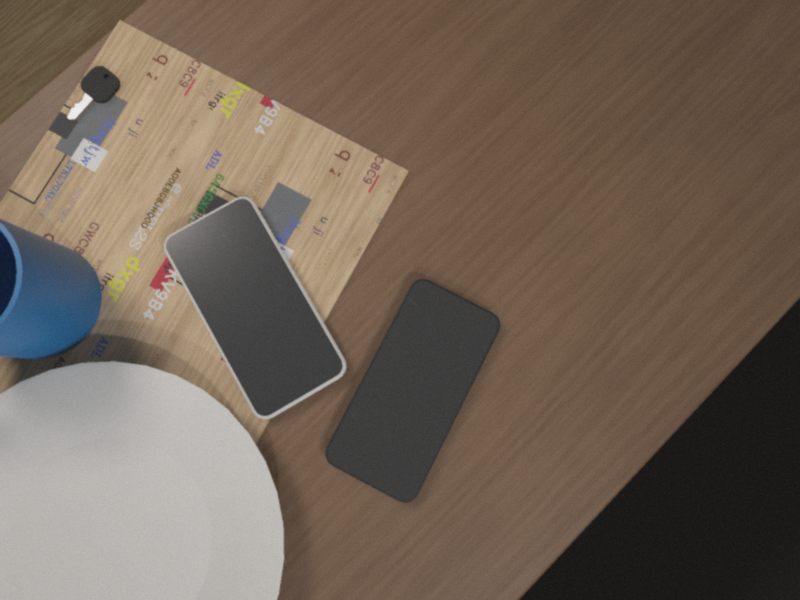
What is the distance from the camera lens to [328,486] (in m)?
0.43

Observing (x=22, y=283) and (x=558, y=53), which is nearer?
(x=22, y=283)

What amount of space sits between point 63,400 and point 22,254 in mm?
118

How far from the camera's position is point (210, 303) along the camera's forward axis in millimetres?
440

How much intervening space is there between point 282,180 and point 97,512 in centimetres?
26.7

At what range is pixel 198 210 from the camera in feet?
1.50

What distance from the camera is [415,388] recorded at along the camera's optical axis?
43.6 cm

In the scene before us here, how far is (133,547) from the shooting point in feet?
1.38

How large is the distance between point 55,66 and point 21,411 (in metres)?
1.09

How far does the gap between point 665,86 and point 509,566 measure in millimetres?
378

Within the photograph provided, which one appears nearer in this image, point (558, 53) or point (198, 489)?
point (198, 489)

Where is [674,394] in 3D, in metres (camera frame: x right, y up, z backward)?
(0.199, -0.068, -0.446)

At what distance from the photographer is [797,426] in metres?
0.81

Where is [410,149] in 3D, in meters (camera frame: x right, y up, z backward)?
(0.008, 0.115, -0.469)

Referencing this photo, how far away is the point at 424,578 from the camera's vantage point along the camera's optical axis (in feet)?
1.40

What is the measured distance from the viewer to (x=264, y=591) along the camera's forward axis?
403 mm

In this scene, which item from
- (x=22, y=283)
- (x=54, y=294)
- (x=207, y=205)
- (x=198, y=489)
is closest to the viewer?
(x=22, y=283)

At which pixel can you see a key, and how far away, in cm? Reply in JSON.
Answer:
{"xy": [96, 89], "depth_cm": 46.6}
